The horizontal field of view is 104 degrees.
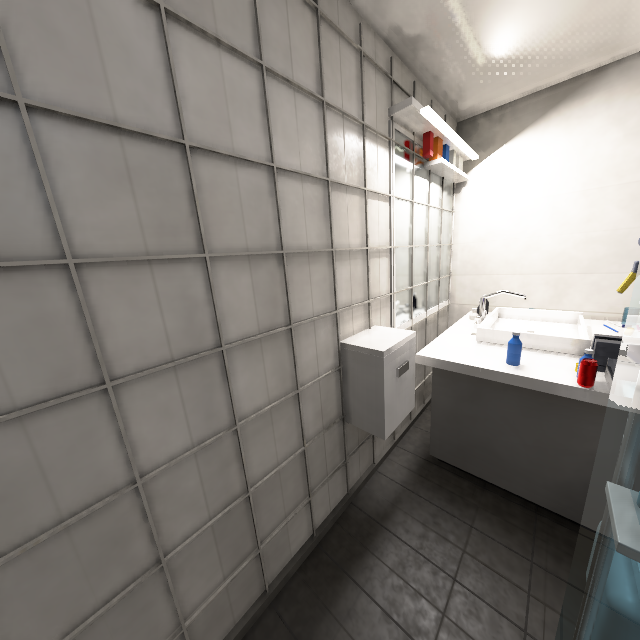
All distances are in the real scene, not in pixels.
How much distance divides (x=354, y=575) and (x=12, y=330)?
1.574 metres

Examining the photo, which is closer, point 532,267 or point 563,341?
point 563,341

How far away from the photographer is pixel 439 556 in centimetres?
121.9

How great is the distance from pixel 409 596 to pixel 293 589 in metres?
0.518

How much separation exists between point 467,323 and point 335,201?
1.594 m

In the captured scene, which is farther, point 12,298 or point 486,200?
point 486,200

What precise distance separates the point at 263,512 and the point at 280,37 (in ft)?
5.979

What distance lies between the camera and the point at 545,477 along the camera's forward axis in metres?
1.311

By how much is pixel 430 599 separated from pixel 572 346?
142.1cm

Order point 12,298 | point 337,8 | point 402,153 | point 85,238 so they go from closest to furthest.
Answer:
point 12,298 < point 85,238 < point 337,8 < point 402,153

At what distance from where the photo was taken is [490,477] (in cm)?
150.5

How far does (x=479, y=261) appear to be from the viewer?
2345 millimetres

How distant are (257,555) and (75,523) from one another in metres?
0.748

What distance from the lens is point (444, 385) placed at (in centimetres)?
156.9

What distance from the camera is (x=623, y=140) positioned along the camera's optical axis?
164.6 cm

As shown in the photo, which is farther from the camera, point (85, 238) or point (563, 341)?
point (563, 341)

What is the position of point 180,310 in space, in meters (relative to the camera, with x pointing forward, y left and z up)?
(0.732, 0.412, 0.028)

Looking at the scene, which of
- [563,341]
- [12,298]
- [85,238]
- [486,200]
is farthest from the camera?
[486,200]

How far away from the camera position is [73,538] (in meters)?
0.611

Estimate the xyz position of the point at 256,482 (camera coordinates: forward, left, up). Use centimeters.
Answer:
(100.8, 25.8, -66.0)

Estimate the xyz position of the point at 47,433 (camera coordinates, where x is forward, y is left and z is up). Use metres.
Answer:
(0.559, 0.614, -0.256)

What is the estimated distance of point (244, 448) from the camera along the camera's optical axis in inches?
37.32

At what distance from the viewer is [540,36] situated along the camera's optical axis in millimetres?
1362
